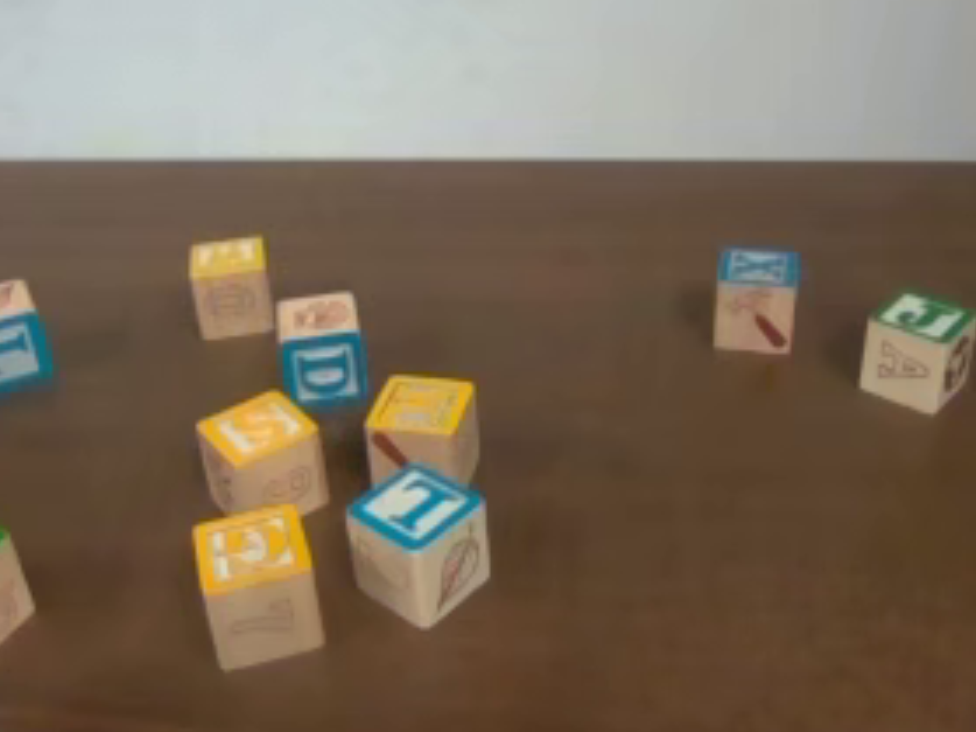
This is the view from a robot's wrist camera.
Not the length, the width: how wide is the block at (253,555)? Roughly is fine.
Probably around 3 centimetres.
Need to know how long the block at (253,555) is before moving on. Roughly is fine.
Best guess, 4 centimetres.
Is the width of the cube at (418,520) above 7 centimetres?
no
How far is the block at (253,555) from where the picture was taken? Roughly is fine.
32 centimetres or so.
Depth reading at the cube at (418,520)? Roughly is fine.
Approximately 33 centimetres.
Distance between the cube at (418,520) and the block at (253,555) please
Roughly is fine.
5 centimetres or so.
